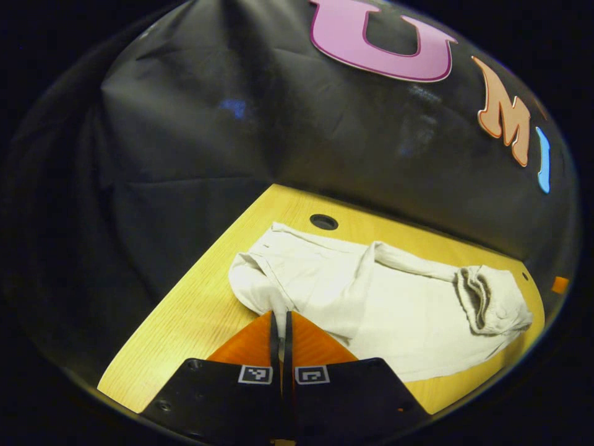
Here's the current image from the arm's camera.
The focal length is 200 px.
<question>Which object, point (263, 188) or the wooden table located at (185, 322), has more distance to the camera?</question>
<answer>Point (263, 188).</answer>
<question>Which one is more in the foreground, point (376, 364) or point (359, 152)?</question>
<answer>Point (376, 364).</answer>
<question>For this image, determine the depth of point (270, 331). No need to be exact.</question>
<answer>4 inches.</answer>
<question>What distance separates point (270, 211) from the camera? No need to be exact.</question>
<answer>15 inches.</answer>
<question>How far away from the viewer does point (423, 160) sit? No need to be exact.</question>
<answer>13 inches.</answer>
<question>How far into the scene is point (192, 206), counting from the camera? No need to be exact.</question>
<answer>16 inches.</answer>
<question>Distance between point (423, 160) and point (270, 211) please
No need to be exact.</question>
<answer>14 inches.</answer>
